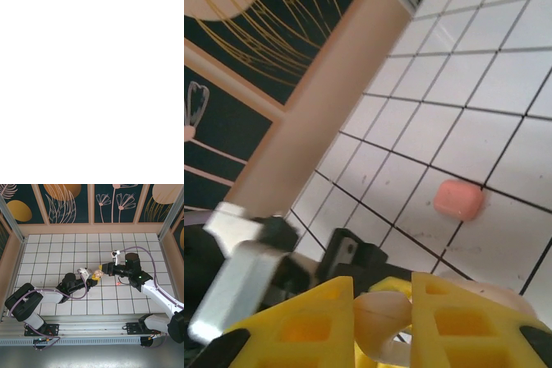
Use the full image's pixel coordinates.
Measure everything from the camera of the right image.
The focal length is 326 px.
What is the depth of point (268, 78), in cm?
68.8
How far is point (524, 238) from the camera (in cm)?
32.2
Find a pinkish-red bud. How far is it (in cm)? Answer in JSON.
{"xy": [458, 200], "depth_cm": 37.7}
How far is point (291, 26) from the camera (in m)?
0.69
